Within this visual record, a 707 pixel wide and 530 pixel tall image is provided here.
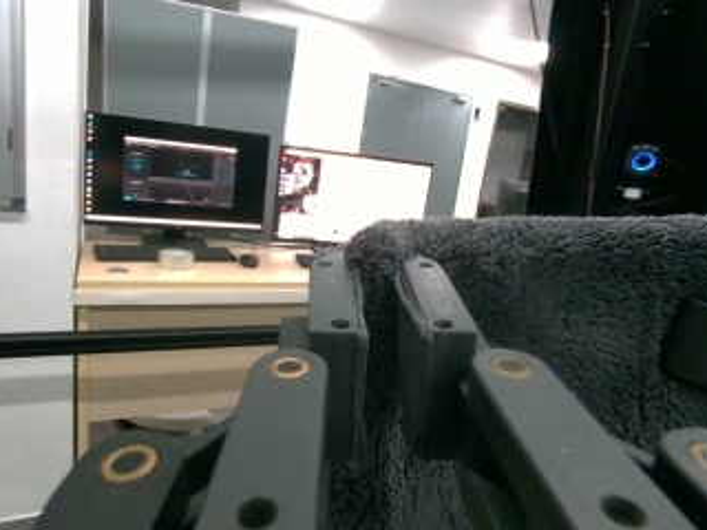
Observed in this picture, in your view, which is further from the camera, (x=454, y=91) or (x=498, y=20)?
(x=454, y=91)

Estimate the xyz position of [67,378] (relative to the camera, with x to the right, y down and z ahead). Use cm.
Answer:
(-73.9, 29.4, 118.6)

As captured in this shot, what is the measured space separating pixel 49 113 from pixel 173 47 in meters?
0.764

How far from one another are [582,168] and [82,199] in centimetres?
152.3

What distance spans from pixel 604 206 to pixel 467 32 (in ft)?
12.837

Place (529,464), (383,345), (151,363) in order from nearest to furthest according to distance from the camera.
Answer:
(529,464) → (383,345) → (151,363)

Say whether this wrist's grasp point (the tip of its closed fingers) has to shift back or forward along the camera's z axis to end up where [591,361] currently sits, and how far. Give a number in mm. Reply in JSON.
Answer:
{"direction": "forward", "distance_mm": 36}

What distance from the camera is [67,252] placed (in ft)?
3.671

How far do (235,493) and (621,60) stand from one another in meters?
1.576

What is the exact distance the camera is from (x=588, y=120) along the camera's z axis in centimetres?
139.7

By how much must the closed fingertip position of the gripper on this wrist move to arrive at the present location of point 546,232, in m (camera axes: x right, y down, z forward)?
(0.052, -0.017, 0.024)

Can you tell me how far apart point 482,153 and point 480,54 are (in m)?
1.062

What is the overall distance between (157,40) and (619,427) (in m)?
1.884

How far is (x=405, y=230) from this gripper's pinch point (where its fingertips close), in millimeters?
21

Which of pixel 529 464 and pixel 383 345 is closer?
pixel 529 464

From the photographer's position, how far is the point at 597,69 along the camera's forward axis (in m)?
1.374

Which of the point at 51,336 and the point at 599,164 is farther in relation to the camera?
the point at 599,164

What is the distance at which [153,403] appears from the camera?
1349 mm

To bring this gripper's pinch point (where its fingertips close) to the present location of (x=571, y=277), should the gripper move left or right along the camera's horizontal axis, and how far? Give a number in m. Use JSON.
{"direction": "right", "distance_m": 0.061}

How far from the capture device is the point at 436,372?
3.08 inches

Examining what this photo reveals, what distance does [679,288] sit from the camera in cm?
14.9

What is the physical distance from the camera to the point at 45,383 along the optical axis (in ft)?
3.817

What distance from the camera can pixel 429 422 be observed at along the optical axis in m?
0.080

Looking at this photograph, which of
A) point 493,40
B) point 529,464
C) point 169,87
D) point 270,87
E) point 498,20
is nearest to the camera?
point 529,464

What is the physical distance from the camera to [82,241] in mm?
1472

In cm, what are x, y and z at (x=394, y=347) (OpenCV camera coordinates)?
(0.9, 1.8, 10.5)

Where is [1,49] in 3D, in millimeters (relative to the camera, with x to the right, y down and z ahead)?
(-741, -454, 954)
